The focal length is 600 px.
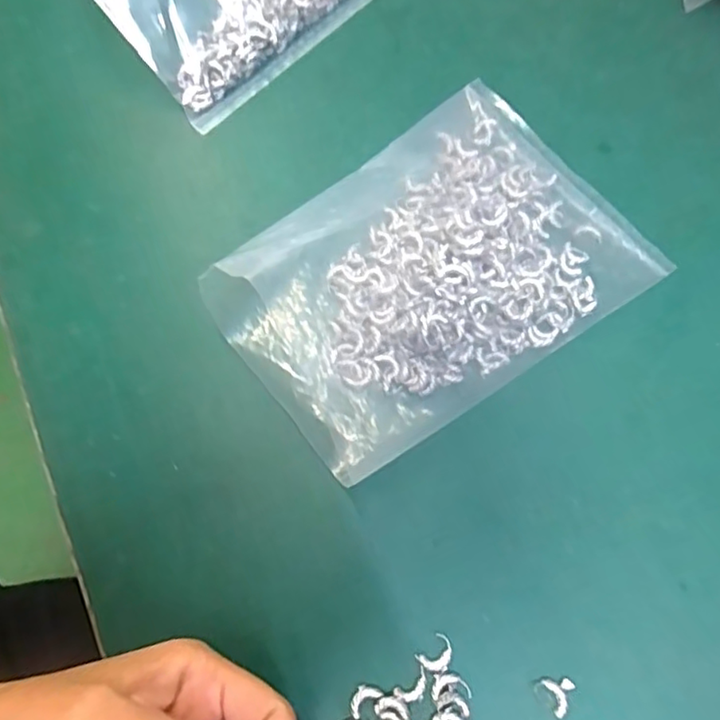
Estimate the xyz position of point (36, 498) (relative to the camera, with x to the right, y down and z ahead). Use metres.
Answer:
(-0.496, 0.213, 0.921)

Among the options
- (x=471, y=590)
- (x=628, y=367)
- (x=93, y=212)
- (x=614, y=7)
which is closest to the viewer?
(x=471, y=590)

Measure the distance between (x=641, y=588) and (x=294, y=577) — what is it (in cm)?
14.8

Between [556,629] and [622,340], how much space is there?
135mm

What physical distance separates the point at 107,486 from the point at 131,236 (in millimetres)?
129

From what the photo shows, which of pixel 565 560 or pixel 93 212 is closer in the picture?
pixel 565 560

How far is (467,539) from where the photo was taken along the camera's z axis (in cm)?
26.1

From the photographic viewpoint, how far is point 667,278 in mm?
300

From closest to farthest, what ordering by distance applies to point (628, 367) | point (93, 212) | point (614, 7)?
1. point (628, 367)
2. point (93, 212)
3. point (614, 7)

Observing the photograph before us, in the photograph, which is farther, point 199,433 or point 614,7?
point 614,7

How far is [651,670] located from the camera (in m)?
0.25

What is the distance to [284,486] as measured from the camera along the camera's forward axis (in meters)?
0.27

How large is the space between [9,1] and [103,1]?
3.64 inches

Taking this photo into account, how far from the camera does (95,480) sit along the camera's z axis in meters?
0.27

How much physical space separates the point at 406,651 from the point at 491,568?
0.162 ft

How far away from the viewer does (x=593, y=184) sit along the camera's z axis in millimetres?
320

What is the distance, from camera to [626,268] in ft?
0.99

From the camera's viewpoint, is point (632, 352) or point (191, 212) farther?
point (191, 212)

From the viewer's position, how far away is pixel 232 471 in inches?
10.68

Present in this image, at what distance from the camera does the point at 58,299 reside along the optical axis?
0.984 ft

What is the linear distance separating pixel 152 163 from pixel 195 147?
2.5 centimetres

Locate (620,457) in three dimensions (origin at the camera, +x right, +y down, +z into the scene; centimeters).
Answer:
(11.9, 4.4, 27.4)

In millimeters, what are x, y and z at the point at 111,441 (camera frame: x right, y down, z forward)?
(-114, 37, 276)
